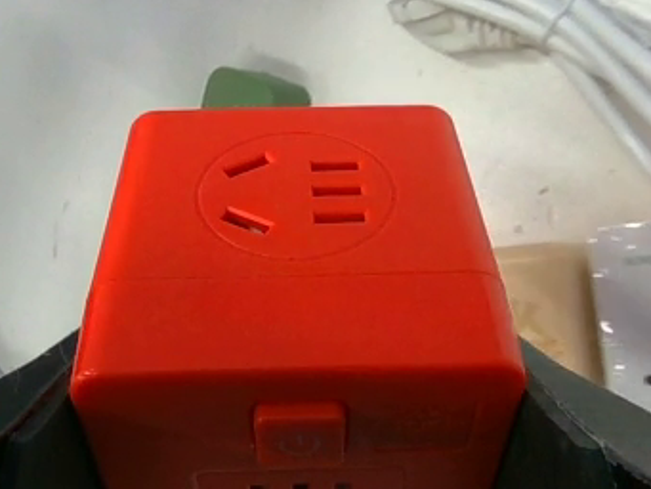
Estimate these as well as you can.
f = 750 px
Query: dist the point at 541,151 to the point at 163,167 in millimeters? Reply in plain English.
Result: About 215 mm apart.
Query: In this picture, how far from the camera is the point at 289,400 in millimeters? Reply in plain English.
Result: It's roughly 96 mm from the lens.
Query: Of the two, the point at 161,363 and the point at 594,96, which one is farther back? Reply in plain English.
Result: I'd go with the point at 594,96.
